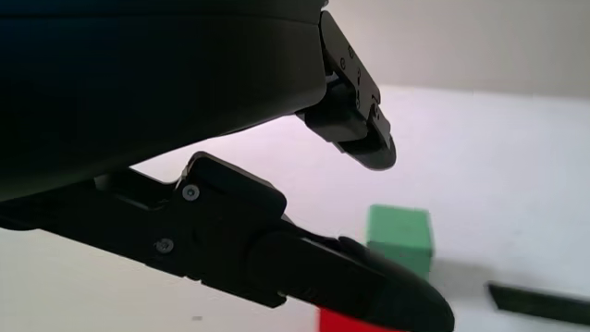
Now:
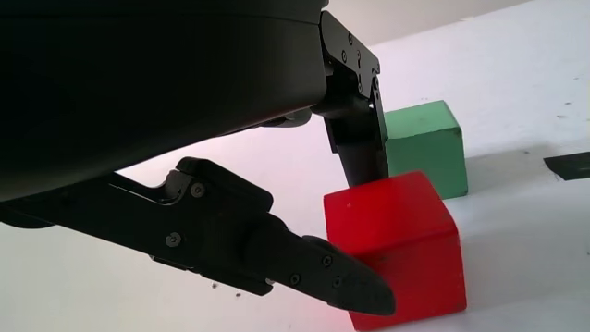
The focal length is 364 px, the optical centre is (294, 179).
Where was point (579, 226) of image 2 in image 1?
out of view
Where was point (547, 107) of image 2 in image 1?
[503, 230]
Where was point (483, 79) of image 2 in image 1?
[460, 180]
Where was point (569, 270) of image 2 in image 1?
out of view
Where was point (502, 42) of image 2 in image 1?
[484, 145]
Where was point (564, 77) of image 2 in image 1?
[522, 204]
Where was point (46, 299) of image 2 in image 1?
[31, 290]
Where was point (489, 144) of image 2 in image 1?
[450, 252]
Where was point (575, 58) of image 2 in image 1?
[535, 188]
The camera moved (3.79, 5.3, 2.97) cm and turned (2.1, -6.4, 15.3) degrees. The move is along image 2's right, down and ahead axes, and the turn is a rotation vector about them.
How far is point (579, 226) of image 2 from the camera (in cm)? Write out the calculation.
Same point in image 1: out of view, so can't triangulate
Depth by eye ≈ 17.2 cm
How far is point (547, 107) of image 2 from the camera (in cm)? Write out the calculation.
Same point in image 1: (503, 230)
Lens distortion: small
With the camera's turn undone = (503, 230) rotated by (-2.1, 6.4, -15.3) degrees = (570, 181)
Parallax in y = 181 - 107 = 74 px
Pixels from centre = 181 - 179 = 2 px
Depth = (focal length · move down - pixels from centre · move ahead) / parallax = (364 · 5.3 - 2 · 2.97) / 74 = (1929.2 - 5.94) / 74 = 1923.26 / 74 = 26.0 cm
